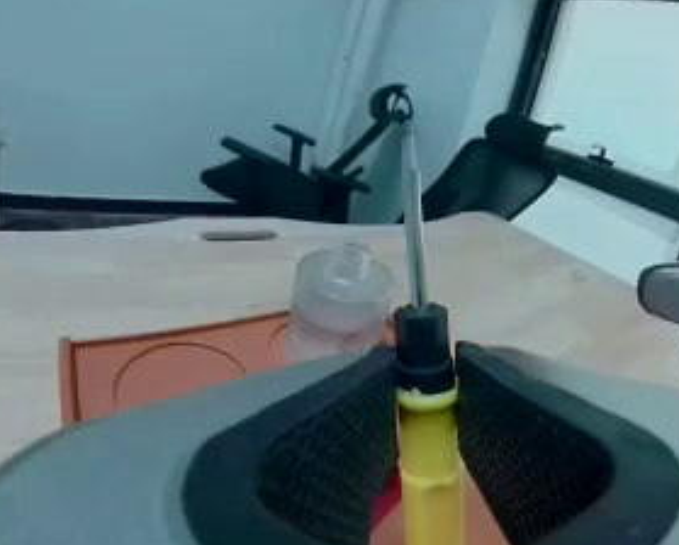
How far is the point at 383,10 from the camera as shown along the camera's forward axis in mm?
1458

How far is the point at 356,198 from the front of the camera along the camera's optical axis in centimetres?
199.4

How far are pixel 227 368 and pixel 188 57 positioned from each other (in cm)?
190.4

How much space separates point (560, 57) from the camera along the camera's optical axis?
3.941 feet

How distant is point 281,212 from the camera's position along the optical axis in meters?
1.468

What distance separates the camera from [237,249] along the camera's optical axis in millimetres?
530

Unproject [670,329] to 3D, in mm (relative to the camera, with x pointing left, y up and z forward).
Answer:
(-583, -144, 526)

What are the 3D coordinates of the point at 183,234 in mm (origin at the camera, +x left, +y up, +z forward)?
(226, 47, 532)

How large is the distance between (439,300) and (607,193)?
1123mm

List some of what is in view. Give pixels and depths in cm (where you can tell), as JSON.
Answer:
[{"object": "box", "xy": [174, 373], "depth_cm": 24.1}, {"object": "screwdriver", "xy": [427, 480]}]

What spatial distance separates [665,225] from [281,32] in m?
2.047

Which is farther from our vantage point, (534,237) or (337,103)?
(337,103)

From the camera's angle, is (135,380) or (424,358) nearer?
(424,358)

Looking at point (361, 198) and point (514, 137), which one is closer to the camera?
point (514, 137)

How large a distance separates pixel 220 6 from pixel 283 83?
21.59 inches

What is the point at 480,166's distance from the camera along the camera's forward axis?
3.996 feet

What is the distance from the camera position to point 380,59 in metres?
1.728

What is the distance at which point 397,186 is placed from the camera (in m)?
1.715
